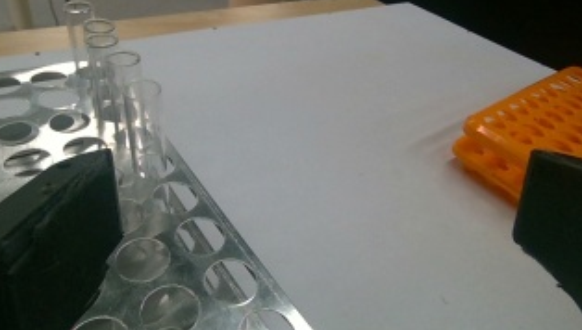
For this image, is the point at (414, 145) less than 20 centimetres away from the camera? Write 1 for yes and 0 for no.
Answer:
0
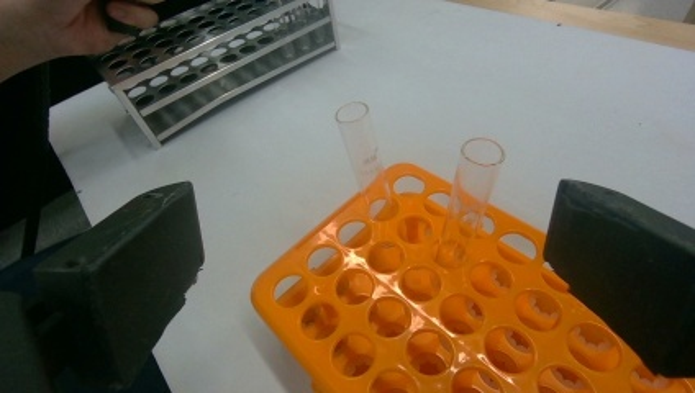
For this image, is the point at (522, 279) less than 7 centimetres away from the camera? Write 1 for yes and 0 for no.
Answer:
0
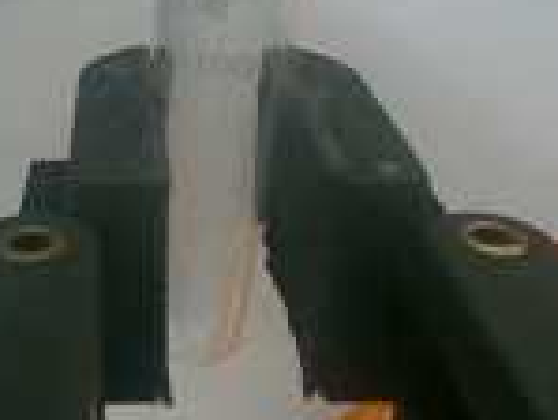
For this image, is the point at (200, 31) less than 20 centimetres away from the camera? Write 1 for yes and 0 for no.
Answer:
1
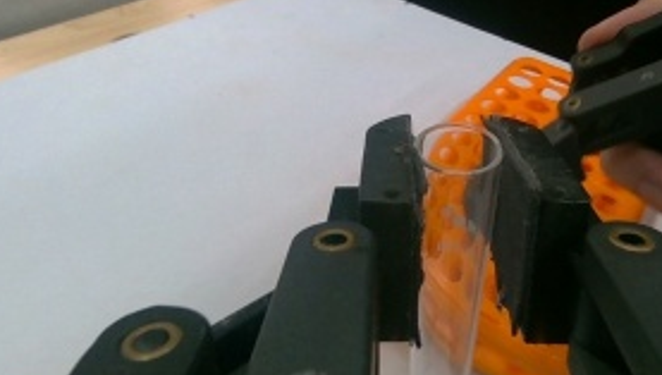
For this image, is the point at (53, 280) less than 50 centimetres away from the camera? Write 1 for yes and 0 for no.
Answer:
1
